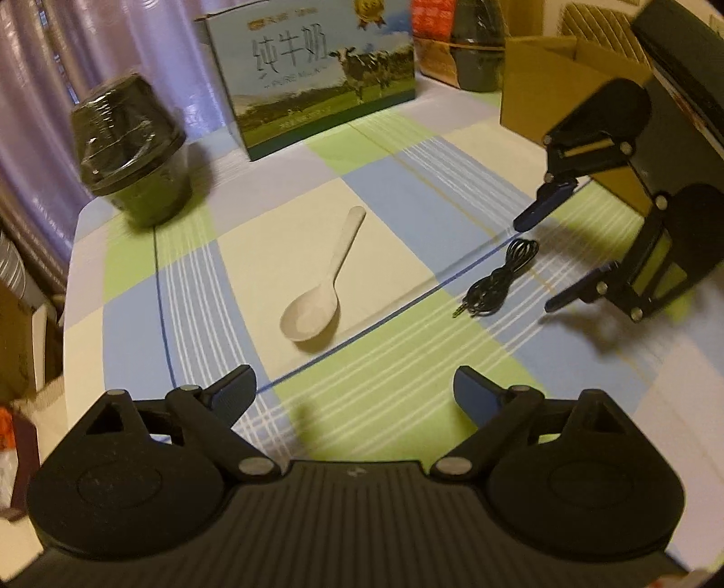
Q1. Depth to the surface at [197, 264], please. In millimetres, please.
A1. It's 295 mm away.

Q2. Depth to the surface at [174, 34], please. In millimetres, please.
A2. It's 809 mm away.

Q3. Depth to the surface at [90, 276], please. In millimetres, please.
A3. It's 309 mm away.

